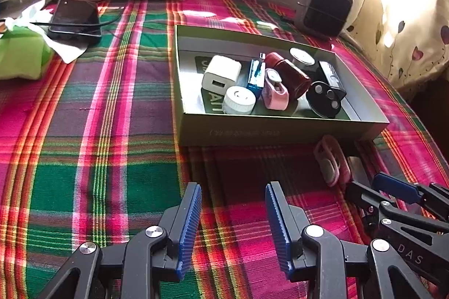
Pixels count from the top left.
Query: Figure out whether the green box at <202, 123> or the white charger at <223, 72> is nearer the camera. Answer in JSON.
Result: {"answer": "green box"}
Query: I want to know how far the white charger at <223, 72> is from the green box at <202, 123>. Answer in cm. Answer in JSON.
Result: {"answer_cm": 7.9}
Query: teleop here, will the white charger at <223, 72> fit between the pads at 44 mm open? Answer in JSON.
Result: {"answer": true}
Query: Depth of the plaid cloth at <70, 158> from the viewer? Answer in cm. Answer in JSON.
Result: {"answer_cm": 13.6}
